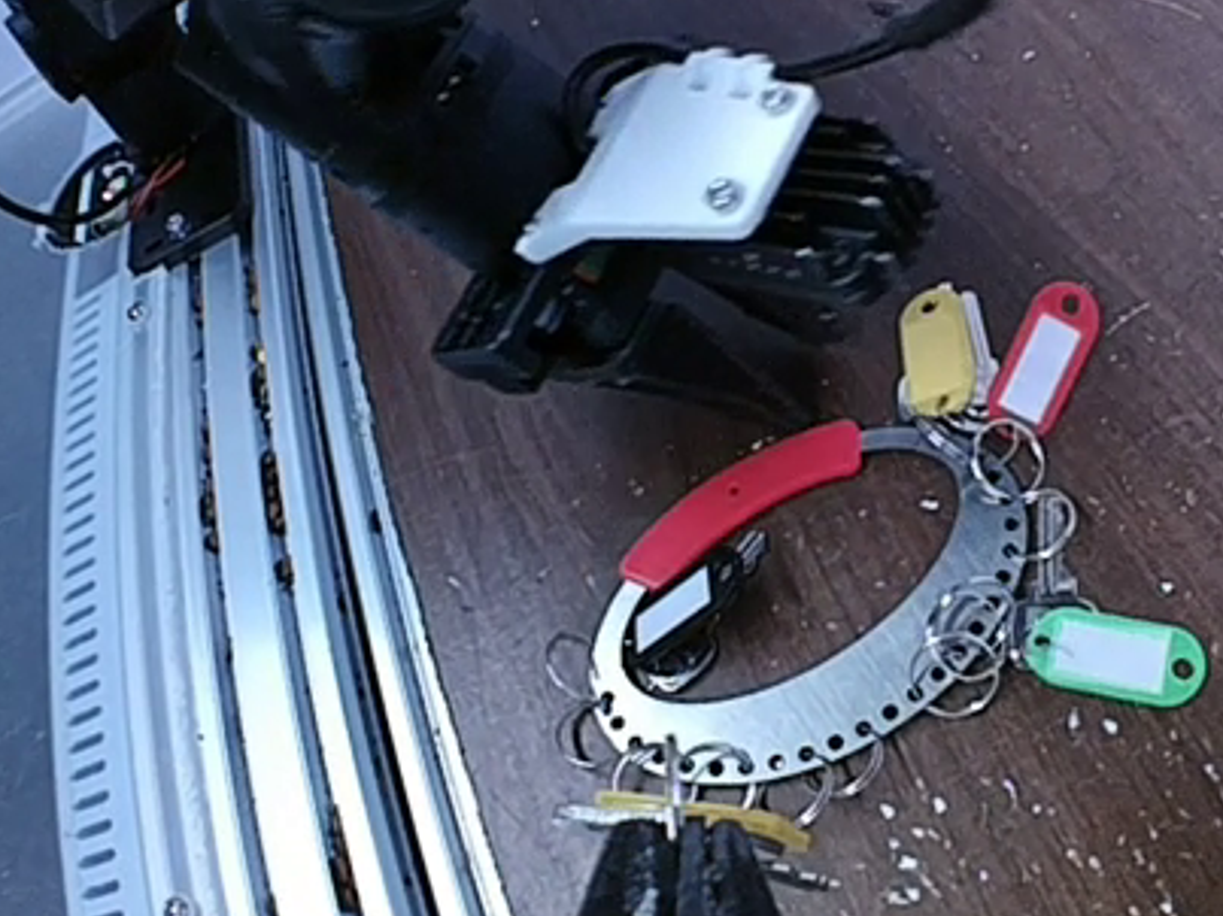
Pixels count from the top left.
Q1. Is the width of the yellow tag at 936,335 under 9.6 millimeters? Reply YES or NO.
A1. NO

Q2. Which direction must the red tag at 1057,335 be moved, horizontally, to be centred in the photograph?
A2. Left

